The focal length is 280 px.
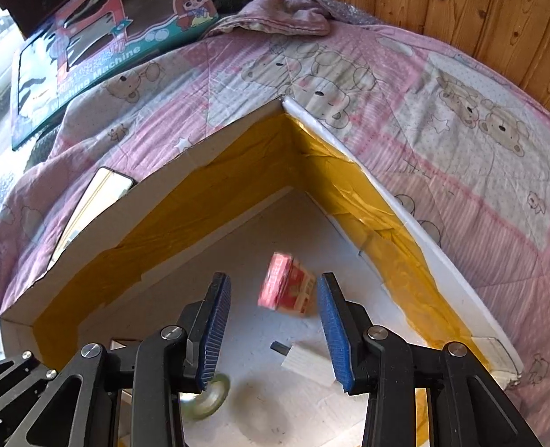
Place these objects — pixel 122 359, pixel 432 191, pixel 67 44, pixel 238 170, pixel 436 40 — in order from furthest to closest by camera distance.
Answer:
1. pixel 67 44
2. pixel 436 40
3. pixel 432 191
4. pixel 238 170
5. pixel 122 359

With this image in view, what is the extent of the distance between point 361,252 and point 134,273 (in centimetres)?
20.2

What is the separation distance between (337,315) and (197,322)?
0.048 m

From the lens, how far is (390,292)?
21.0 centimetres

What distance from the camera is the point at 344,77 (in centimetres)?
32.4

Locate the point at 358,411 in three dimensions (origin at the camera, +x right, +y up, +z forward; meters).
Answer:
(0.071, -0.163, 0.189)

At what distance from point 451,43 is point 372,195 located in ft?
1.273

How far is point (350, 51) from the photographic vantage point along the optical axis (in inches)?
13.51

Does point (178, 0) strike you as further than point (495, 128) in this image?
Yes

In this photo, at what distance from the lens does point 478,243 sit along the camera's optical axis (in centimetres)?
22.3

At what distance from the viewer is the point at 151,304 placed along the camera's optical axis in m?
0.250

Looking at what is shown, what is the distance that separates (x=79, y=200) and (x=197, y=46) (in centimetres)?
29.2

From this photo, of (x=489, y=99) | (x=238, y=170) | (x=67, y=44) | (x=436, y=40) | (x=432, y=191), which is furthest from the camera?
(x=67, y=44)

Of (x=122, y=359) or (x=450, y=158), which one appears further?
(x=450, y=158)

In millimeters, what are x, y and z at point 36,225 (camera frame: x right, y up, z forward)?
(-374, -9, 313)

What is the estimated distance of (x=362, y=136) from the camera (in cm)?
28.6

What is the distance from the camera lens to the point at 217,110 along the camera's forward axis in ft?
1.096

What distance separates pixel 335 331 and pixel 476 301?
78 millimetres

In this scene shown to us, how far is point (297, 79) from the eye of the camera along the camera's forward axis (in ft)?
1.097

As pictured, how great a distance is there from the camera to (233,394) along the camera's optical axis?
0.209 metres

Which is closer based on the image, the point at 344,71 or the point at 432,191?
the point at 432,191

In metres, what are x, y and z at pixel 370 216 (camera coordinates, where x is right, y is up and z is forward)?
(0.058, 0.004, 0.160)

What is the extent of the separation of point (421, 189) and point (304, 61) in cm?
24.3
